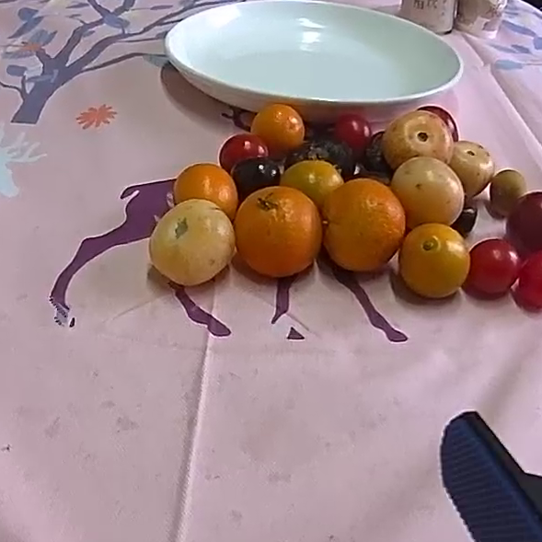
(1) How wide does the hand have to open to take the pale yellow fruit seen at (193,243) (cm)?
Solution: 4cm
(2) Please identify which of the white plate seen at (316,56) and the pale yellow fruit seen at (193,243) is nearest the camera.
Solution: the pale yellow fruit
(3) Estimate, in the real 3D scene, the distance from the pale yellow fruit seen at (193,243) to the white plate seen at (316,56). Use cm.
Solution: 31cm
